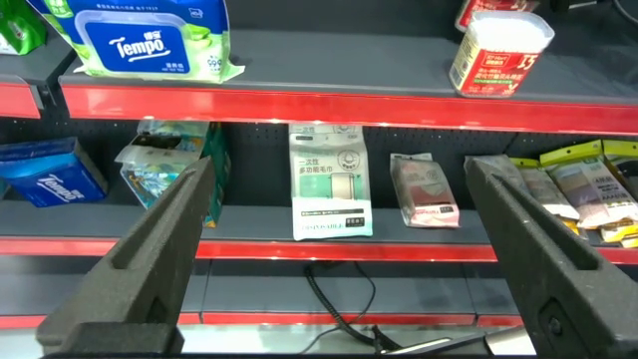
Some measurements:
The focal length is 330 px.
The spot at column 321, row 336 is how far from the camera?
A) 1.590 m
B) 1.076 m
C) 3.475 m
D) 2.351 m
B

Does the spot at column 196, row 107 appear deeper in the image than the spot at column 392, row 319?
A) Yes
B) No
B

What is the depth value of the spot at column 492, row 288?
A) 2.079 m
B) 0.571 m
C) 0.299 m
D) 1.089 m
D

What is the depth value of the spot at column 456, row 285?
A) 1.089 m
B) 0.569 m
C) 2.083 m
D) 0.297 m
A

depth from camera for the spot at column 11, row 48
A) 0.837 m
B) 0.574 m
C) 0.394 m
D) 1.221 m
C

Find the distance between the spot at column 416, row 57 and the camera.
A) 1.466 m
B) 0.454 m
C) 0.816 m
B

